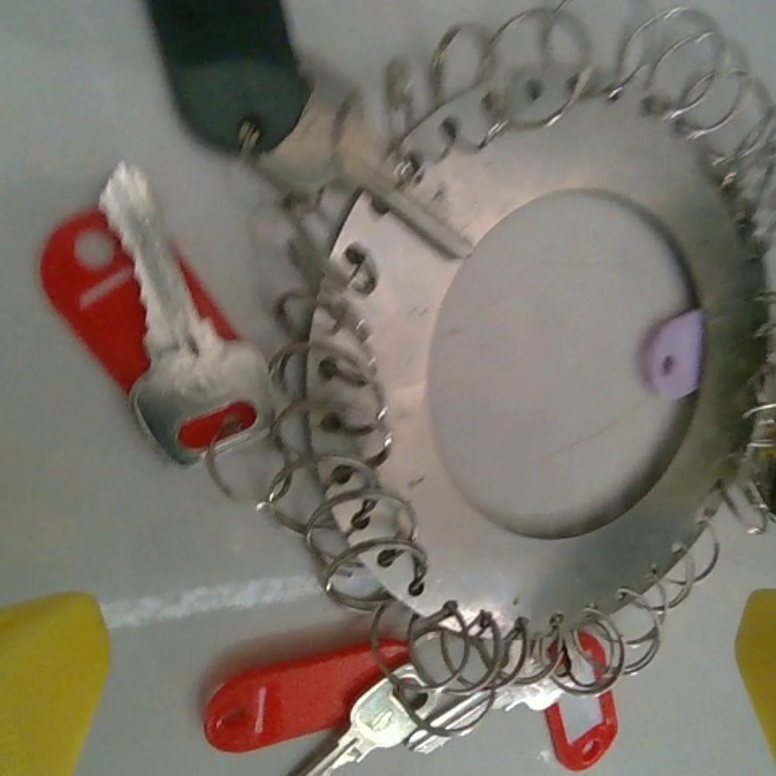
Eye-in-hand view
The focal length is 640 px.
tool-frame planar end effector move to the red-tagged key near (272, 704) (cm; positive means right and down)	(-3.2, 4.8)
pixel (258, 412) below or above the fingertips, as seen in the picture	above
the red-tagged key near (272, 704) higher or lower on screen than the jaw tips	lower
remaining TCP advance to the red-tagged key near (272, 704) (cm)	2.3
